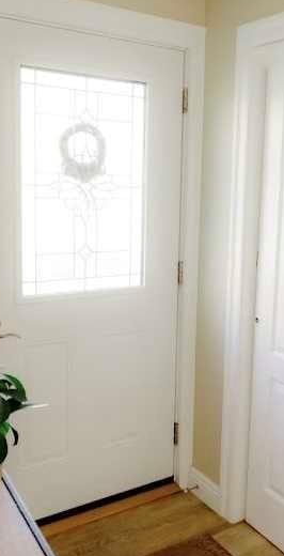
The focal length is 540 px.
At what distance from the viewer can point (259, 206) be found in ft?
7.26

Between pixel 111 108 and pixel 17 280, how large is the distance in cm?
79

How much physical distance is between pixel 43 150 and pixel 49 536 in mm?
1585

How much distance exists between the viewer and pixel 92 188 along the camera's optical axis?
219 centimetres

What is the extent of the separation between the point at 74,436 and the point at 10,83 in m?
1.47

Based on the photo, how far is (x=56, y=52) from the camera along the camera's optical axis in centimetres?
201

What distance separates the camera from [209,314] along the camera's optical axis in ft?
8.11

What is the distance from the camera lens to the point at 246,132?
215 cm

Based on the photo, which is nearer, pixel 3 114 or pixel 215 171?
pixel 3 114

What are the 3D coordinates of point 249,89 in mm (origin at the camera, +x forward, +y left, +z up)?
(2114, -431, 761)

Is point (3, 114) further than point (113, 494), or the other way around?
point (113, 494)

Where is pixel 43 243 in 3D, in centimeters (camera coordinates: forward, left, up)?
(214, 39, 14)

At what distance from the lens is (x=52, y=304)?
7.23ft

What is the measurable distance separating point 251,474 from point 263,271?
90cm

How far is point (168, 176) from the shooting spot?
7.75ft

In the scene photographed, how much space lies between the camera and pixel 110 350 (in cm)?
240

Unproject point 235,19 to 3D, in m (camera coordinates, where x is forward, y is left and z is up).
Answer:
(2.15, -0.38, 1.06)

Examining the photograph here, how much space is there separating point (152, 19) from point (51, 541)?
219 cm

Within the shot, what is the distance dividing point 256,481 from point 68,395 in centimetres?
89

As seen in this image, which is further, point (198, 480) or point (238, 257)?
point (198, 480)

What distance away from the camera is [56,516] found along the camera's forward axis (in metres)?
2.45
